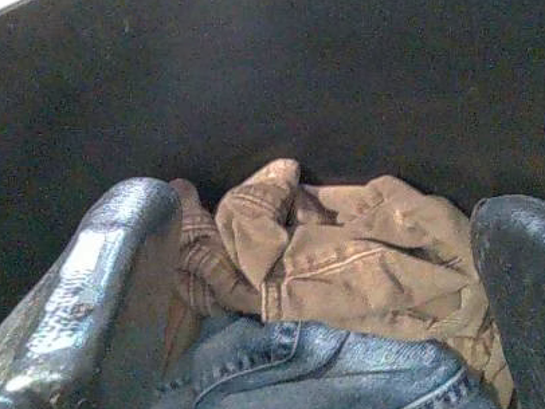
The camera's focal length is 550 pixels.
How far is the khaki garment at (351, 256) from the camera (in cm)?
29.1
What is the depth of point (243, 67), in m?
0.281
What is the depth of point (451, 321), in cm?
26.0
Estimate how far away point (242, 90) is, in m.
0.290
